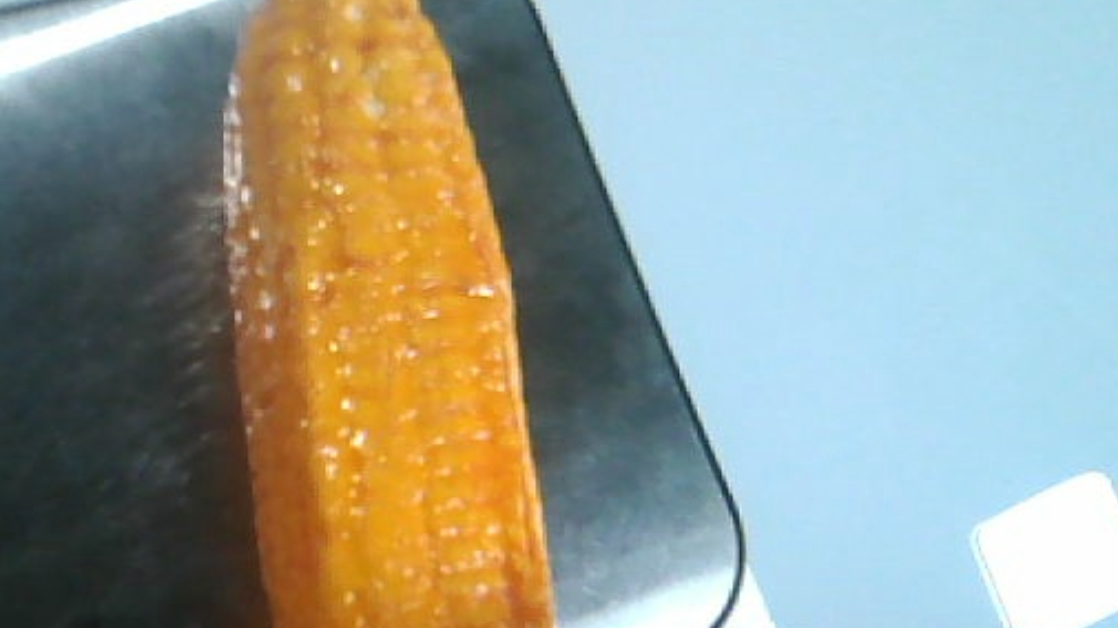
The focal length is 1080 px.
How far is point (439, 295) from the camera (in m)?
0.152
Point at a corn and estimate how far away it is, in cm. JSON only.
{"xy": [401, 540], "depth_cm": 14.4}
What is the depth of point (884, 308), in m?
0.278
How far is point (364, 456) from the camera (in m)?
0.145
